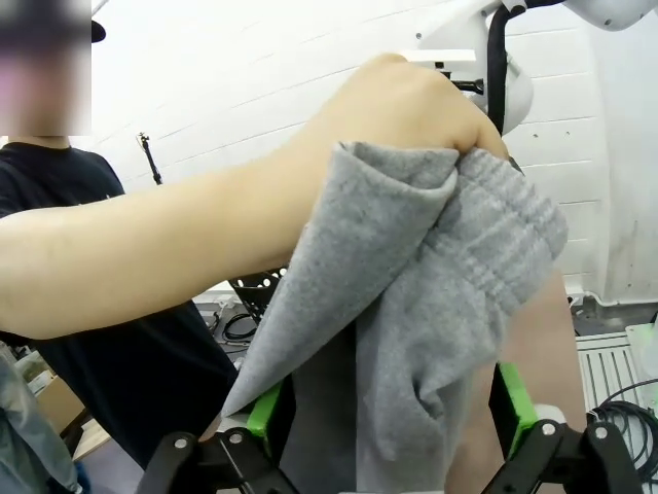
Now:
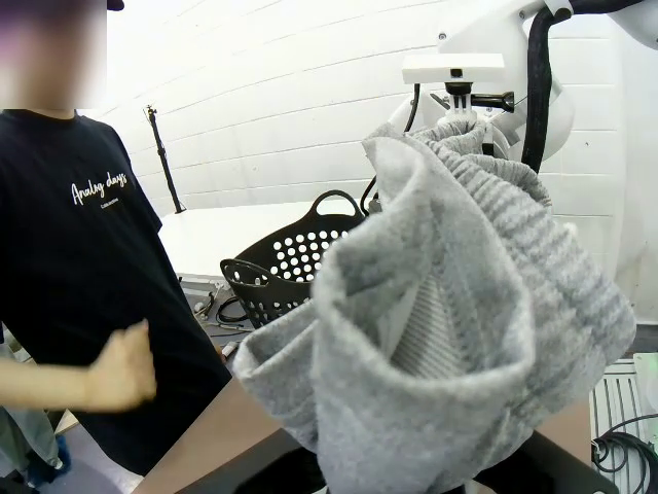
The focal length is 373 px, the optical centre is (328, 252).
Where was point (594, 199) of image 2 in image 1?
[580, 185]
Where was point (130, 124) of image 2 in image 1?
[122, 152]
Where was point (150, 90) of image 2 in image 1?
[140, 117]
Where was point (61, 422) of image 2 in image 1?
[78, 448]
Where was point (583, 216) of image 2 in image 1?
[571, 203]
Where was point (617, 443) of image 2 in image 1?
[616, 411]
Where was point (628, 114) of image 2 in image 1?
[605, 99]
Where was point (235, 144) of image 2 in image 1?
[228, 164]
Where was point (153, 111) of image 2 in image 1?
[146, 138]
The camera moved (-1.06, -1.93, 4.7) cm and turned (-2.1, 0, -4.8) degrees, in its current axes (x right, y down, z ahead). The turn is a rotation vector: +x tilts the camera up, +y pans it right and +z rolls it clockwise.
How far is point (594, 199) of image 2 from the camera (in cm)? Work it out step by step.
Same point in image 1: (580, 185)
Lens distortion: too large to triangulate
Depth ≈ 130.5 cm
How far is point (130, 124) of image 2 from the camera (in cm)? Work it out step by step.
Same point in image 1: (122, 152)
Lens distortion: too large to triangulate
Depth ≈ 215.3 cm
